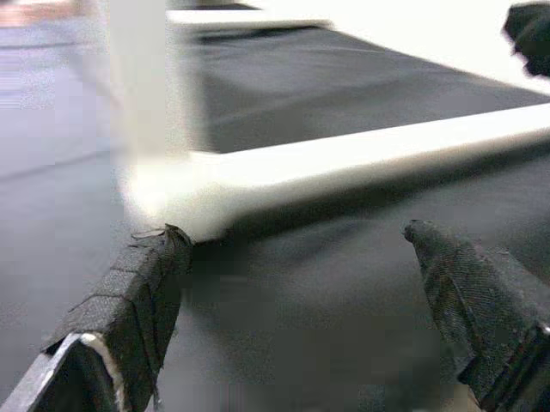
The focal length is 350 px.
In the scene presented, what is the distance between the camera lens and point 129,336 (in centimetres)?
6.7

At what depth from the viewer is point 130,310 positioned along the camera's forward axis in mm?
66

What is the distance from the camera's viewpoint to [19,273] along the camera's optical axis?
19.2 cm

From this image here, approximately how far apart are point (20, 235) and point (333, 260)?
0.633ft

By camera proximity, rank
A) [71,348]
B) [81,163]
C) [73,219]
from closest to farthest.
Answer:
[71,348] < [73,219] < [81,163]

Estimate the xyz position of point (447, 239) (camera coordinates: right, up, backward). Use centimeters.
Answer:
(4.4, -0.8, -8.7)

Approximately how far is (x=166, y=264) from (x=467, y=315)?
0.070 meters

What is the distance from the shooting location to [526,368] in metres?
0.062

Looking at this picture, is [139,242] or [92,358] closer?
[92,358]

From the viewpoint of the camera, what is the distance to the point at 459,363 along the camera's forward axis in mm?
78

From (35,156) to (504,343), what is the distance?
34.1 centimetres

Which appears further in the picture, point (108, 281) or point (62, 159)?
point (62, 159)

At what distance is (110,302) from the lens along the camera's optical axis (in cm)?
6.5

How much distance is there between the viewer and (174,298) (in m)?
0.089

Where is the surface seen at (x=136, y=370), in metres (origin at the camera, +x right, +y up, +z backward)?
(-0.028, -0.033, -0.069)

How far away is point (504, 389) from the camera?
0.066 meters

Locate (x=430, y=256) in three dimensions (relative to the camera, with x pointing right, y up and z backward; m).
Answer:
(0.042, -0.014, -0.093)

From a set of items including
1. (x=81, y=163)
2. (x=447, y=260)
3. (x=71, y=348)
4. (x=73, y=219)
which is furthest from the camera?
(x=81, y=163)

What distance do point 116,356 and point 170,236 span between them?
1.37 inches

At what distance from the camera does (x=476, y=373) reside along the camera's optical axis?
0.073 metres

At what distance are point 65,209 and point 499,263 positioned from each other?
9.91 inches

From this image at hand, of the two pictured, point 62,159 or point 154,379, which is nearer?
point 154,379
